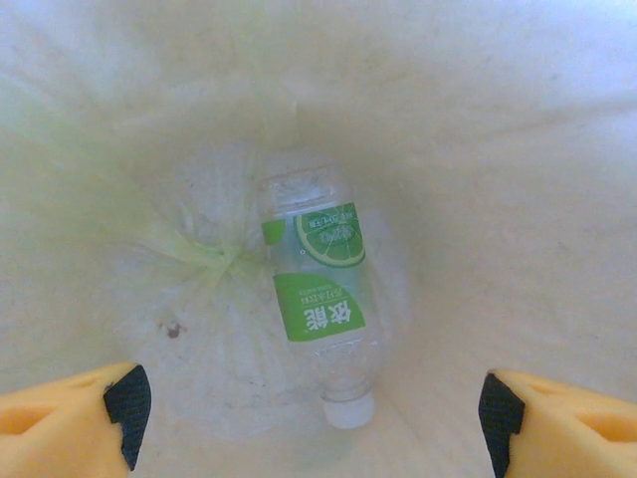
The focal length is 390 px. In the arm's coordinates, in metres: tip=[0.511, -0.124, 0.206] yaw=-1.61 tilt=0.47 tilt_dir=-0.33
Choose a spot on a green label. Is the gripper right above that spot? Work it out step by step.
Green label: at (319, 309)
Where the gripper would land: (281, 299)
Offset right in the image ≈ 0.021 m
Offset up in the image ≈ -0.005 m
Image right, in the arm's axes = (cos(yaw), sin(yaw)) = (cos(-1.61), sin(-1.61)) = (-0.039, -0.999)
Image up, in the arm's axes = (-sin(yaw), cos(yaw)) = (0.999, -0.039)
Move = offset right * image right + offset up * image up = 0.021 * (-0.039, -0.999) + (-0.005) * (0.999, -0.039) = (-0.006, -0.021) m
Goal = tip + move = (0.511, -0.124) + (-0.006, -0.021) = (0.505, -0.145) m
Length of the move = sqrt((-0.006)^2 + (-0.021)^2) = 0.022 m
Lined up (within 0.02 m)? 0.022 >= 0.02, so no
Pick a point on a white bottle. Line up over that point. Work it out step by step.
White bottle: at (313, 236)
Where the gripper would land: (281, 299)
Offset right in the image ≈ 0.017 m
Offset up in the image ≈ 0.036 m
Image right, in the arm's axes = (cos(yaw), sin(yaw)) = (cos(-1.61), sin(-1.61)) = (-0.039, -0.999)
Image up, in the arm's axes = (-sin(yaw), cos(yaw)) = (0.999, -0.039)
Move = offset right * image right + offset up * image up = 0.017 * (-0.039, -0.999) + 0.036 * (0.999, -0.039) = (0.035, -0.018) m
Goal = tip + move = (0.511, -0.124) + (0.035, -0.018) = (0.546, -0.142) m
Length of the move = sqrt(0.035^2 + (-0.018)^2) = 0.039 m
Lined up already (within 0.02 m)? 0.039 >= 0.02, so no
